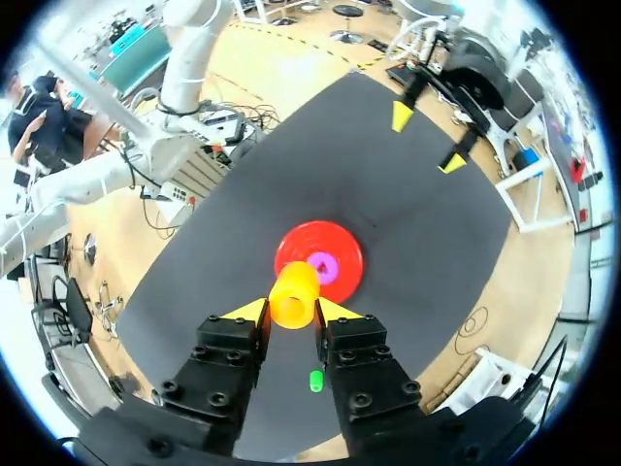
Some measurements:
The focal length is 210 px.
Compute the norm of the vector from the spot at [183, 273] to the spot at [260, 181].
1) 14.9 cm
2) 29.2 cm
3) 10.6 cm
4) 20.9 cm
2)
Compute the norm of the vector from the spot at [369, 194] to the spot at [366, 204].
2.3 cm
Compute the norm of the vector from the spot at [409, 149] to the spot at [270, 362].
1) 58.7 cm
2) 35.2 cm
1)
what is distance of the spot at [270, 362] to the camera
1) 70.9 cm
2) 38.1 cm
2)
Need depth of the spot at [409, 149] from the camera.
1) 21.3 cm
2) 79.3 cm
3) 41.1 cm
3)
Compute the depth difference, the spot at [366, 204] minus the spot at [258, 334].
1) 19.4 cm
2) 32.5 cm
2)
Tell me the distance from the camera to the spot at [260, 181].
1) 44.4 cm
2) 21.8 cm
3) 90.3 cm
1)
